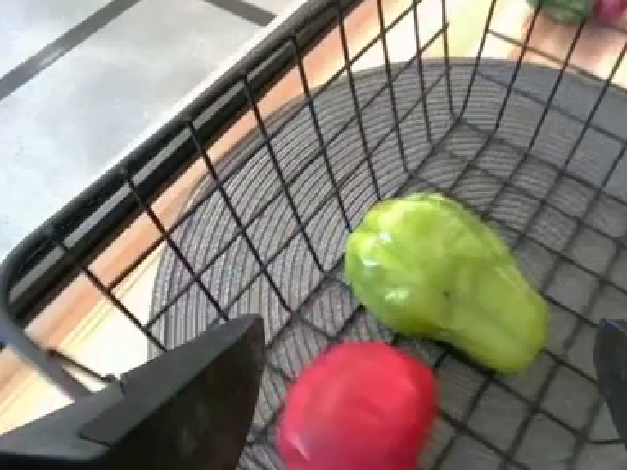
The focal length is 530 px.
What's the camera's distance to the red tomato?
0.194 meters
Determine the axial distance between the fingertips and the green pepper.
0.117 meters
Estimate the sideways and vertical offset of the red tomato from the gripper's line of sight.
left: 0.024 meters, down: 0.069 meters
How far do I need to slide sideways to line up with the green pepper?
right: 0.014 meters
